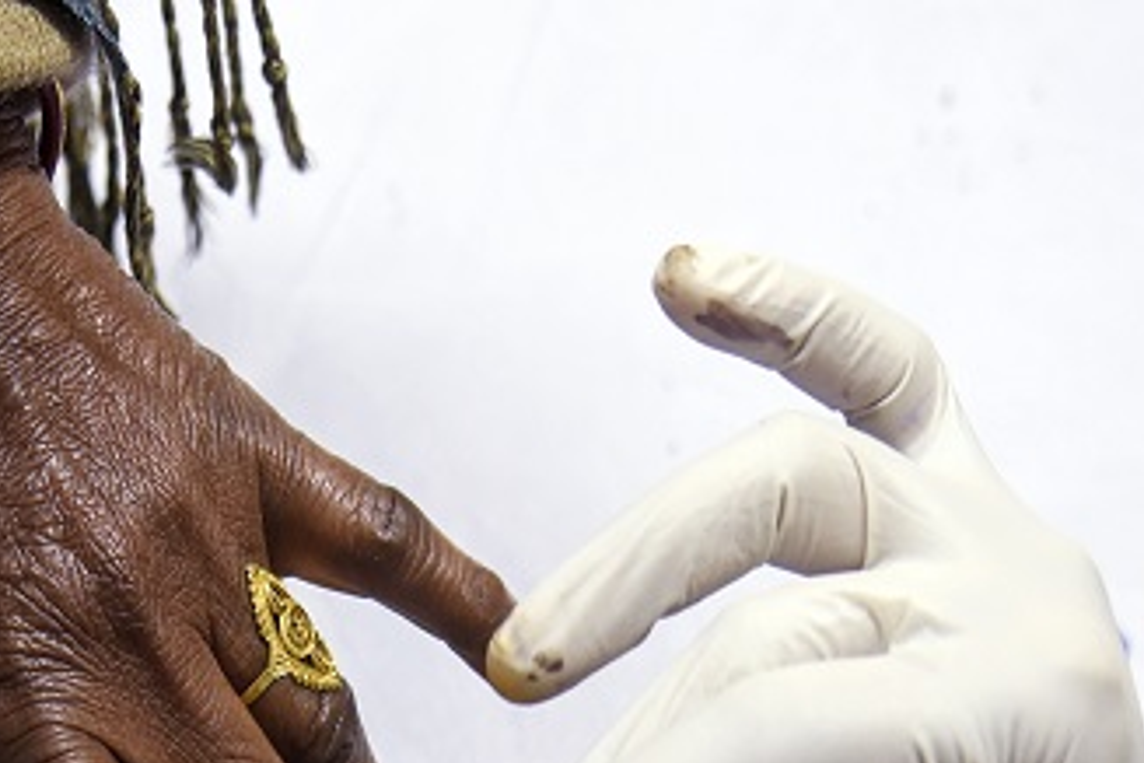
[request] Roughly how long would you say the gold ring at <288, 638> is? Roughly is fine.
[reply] 2 cm, roughly.
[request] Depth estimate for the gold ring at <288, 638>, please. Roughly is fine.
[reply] Its depth is about 48 cm.
